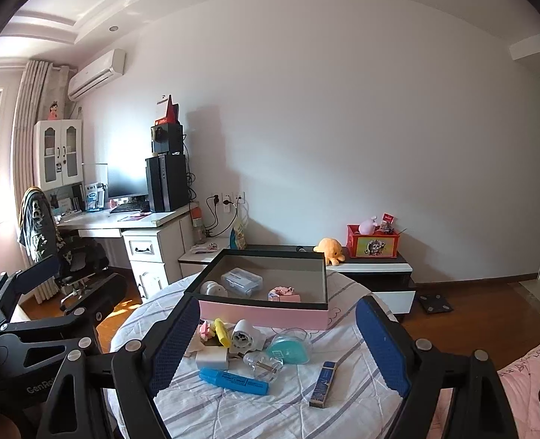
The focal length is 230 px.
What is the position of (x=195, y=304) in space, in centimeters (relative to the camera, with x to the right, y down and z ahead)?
(-3.6, 4.0, 10.2)

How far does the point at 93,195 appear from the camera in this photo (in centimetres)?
182.0

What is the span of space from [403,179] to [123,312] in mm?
2341

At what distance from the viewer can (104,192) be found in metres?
1.809

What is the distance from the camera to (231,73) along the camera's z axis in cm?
145.2

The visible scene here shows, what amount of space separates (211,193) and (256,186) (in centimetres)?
34.4

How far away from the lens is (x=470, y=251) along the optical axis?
1.429m

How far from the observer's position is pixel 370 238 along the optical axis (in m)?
1.353

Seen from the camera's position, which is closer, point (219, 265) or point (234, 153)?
point (219, 265)

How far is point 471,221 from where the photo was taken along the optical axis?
137.9 cm

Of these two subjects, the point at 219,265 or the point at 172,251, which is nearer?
the point at 219,265

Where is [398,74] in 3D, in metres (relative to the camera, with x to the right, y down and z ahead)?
(0.931, -1.105, 1.259)

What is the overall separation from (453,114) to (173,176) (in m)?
2.136

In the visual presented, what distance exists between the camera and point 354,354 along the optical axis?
307 millimetres

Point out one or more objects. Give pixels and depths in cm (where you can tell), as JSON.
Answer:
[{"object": "teal case", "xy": [288, 350], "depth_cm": 30.1}, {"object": "red box", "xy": [371, 241], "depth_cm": 135.5}, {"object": "pink box", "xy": [265, 313], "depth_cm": 39.0}, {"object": "orange plush", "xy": [329, 249]}, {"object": "low cabinet", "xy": [370, 269], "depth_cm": 126.4}, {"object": "dark blue stick", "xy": [322, 383], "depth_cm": 24.8}]

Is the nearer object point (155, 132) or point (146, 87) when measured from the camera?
point (155, 132)

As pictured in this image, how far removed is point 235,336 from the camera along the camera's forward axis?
1.090 ft

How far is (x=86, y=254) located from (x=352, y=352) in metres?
2.026
